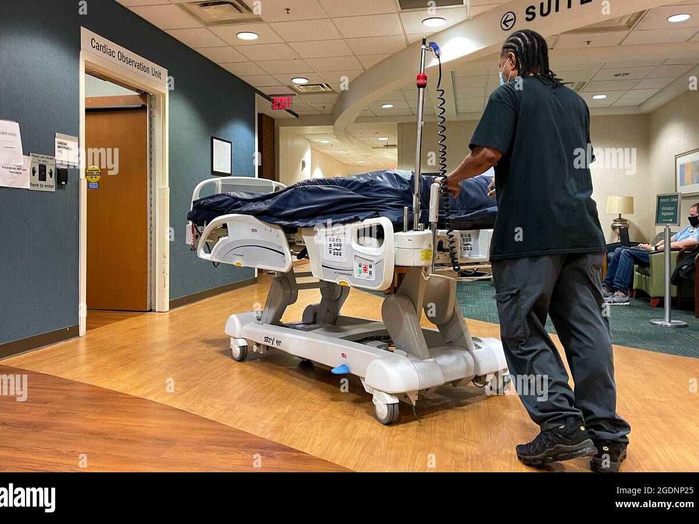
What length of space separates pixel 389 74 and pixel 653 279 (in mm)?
3696

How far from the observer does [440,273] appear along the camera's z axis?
96.2 inches

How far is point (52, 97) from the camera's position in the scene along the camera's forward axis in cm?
397

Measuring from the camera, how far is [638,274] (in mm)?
6331

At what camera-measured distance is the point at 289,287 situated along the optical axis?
3458 mm

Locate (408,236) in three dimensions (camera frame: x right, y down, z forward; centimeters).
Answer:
(24, -10, 225)

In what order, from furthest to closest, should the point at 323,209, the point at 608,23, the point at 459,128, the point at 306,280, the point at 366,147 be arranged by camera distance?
the point at 366,147, the point at 459,128, the point at 306,280, the point at 608,23, the point at 323,209

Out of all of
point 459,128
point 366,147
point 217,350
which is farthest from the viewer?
point 366,147

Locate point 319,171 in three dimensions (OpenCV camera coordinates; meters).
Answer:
(-0.82, -2.49, 15.28)

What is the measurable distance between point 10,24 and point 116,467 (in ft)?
10.4

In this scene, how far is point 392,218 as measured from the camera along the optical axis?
2.42m

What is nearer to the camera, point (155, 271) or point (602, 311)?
point (602, 311)

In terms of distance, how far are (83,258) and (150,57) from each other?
88.5 inches

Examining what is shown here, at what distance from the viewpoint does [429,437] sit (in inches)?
86.9

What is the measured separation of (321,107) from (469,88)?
2697 mm

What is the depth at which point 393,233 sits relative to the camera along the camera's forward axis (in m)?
2.28

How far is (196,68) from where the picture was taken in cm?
632

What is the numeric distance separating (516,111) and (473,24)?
3.78 m

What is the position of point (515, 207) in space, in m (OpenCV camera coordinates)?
(0.57, -0.19, 1.93)

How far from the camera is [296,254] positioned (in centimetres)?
302

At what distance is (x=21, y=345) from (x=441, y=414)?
2868 mm

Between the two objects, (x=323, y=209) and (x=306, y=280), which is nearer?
(x=323, y=209)
